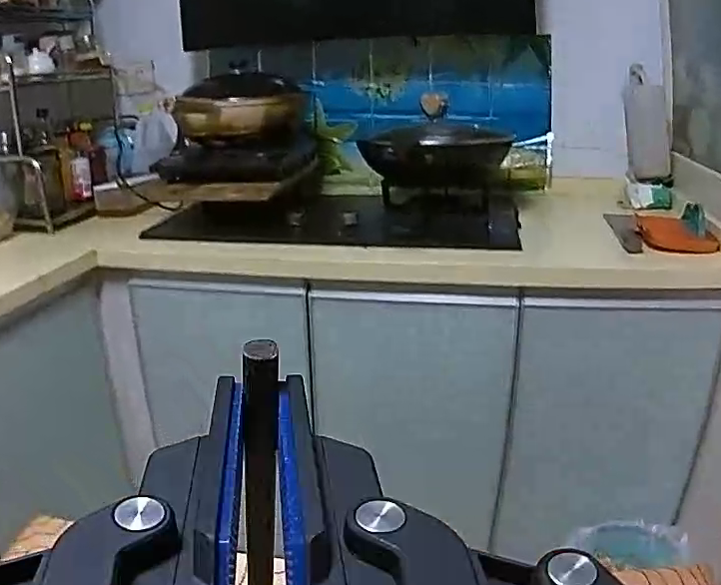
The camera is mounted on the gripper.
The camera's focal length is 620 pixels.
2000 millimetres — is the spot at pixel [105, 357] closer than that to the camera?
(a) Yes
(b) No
a
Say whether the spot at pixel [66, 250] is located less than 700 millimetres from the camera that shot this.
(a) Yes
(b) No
b
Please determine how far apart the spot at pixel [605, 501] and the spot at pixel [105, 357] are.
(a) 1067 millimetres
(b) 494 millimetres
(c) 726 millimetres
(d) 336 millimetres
a
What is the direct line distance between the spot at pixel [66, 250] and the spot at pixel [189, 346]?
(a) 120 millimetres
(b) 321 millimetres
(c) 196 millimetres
b
